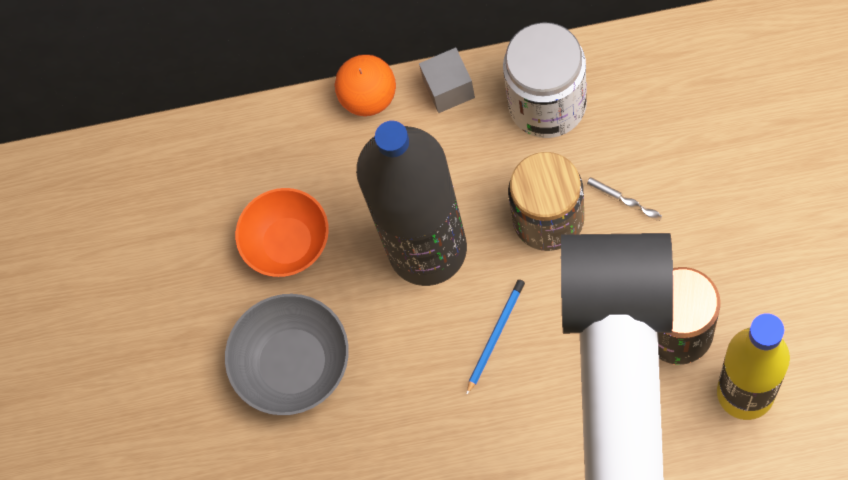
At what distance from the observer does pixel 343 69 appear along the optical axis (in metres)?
1.744

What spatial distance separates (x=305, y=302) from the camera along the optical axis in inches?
66.36

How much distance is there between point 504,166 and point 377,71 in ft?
0.578

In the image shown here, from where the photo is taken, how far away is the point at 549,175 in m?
1.623

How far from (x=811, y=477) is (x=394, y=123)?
56.9cm

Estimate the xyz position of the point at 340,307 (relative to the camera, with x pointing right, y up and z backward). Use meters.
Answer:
(-0.091, -0.074, -1.711)

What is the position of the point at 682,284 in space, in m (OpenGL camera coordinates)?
(0.258, -0.044, -1.563)

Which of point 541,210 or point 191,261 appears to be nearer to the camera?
point 541,210

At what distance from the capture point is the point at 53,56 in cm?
217.9

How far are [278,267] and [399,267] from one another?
0.143 metres

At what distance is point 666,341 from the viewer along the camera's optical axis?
62.03 inches

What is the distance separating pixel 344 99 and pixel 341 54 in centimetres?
58.4

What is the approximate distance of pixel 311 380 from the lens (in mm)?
1682

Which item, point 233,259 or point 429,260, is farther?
point 233,259

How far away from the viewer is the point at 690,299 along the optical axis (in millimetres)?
1557

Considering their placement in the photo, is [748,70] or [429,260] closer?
[429,260]

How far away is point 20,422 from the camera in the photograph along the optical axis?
5.598 ft
